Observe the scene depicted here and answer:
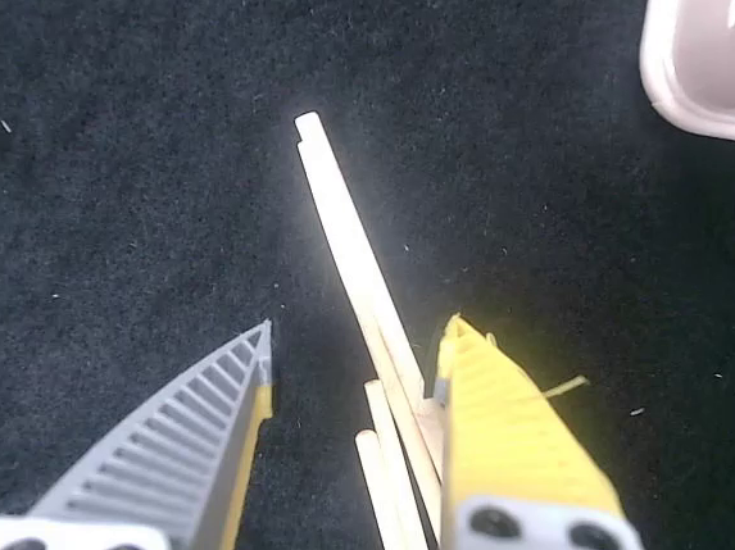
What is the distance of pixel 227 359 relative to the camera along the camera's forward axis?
11.3 centimetres

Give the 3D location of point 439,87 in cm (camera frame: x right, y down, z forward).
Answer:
(1.9, -4.9, 15.3)

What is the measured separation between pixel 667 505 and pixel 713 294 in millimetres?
60

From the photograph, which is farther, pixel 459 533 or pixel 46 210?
pixel 46 210

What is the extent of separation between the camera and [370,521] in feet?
0.531

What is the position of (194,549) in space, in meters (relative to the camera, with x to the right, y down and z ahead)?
(-0.022, 0.035, 0.074)

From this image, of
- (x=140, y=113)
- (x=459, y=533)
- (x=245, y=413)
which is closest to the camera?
(x=459, y=533)

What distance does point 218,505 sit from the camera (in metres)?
0.085

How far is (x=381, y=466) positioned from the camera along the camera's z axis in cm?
15.9

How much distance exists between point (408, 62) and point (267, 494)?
121mm

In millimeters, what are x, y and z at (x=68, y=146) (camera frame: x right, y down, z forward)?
(-77, -33, 146)

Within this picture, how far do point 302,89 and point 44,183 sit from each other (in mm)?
71

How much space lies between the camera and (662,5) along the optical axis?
14.3 centimetres

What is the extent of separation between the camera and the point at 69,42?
0.472 ft

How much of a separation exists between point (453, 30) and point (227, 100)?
6.2 centimetres

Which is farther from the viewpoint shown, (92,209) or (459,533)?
(92,209)

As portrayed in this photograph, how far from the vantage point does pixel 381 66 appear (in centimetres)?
15.1

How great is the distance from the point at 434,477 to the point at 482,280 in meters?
0.053

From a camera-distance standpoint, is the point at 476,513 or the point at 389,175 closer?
the point at 476,513

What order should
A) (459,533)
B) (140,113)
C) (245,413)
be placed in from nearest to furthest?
(459,533) < (245,413) < (140,113)

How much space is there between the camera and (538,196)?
158 mm

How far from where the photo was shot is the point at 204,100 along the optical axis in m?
0.148

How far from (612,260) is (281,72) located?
102 mm
